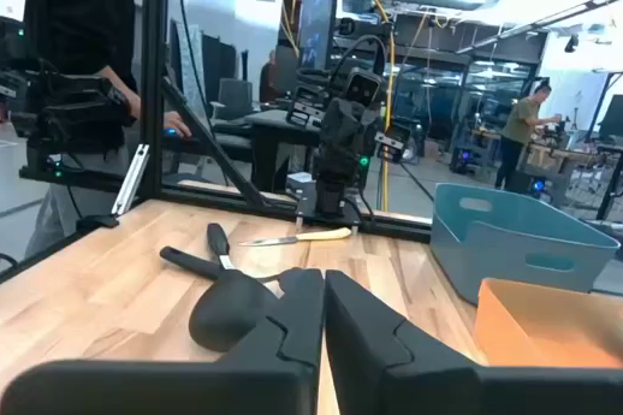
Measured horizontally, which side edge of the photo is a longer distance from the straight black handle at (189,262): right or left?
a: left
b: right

b

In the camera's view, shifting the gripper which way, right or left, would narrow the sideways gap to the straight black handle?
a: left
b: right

a

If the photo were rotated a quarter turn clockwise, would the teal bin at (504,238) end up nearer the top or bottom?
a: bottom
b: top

a

